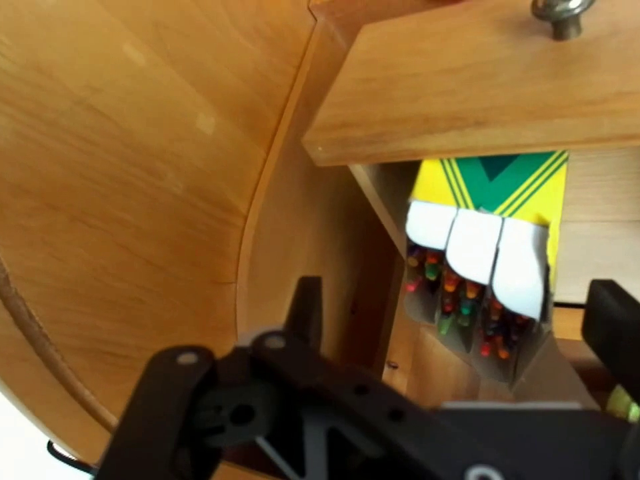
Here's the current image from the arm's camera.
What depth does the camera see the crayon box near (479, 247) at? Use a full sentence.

The crayon box near (479, 247) lies at roughly 6.8 in from the camera.

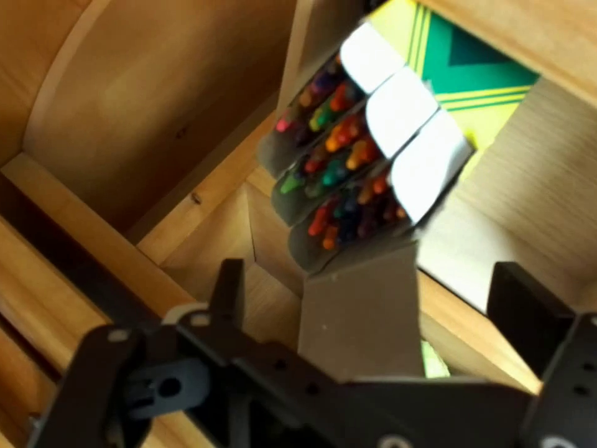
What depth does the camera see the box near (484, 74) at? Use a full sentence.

The box near (484, 74) lies at roughly 6.1 in from the camera.

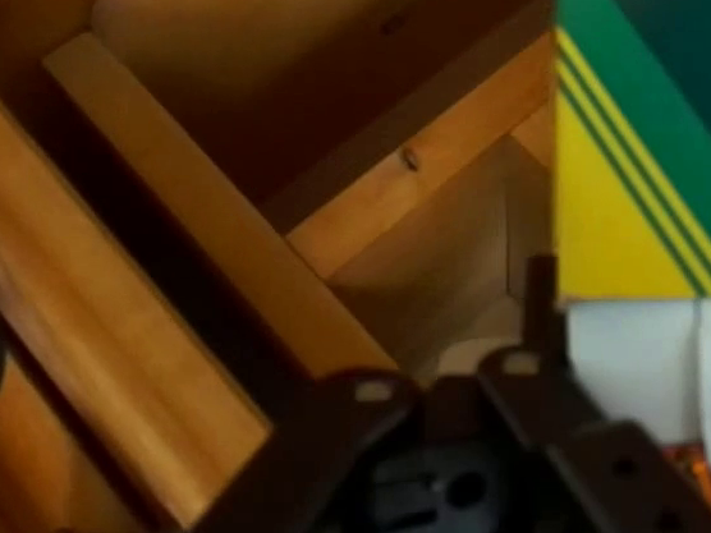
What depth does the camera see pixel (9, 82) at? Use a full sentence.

Pixel (9, 82) lies at roughly 11.8 in from the camera.

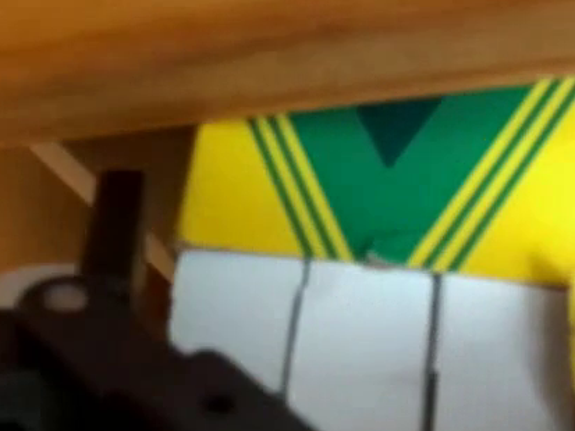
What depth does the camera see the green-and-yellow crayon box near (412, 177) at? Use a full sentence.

The green-and-yellow crayon box near (412, 177) lies at roughly 5.7 in from the camera.

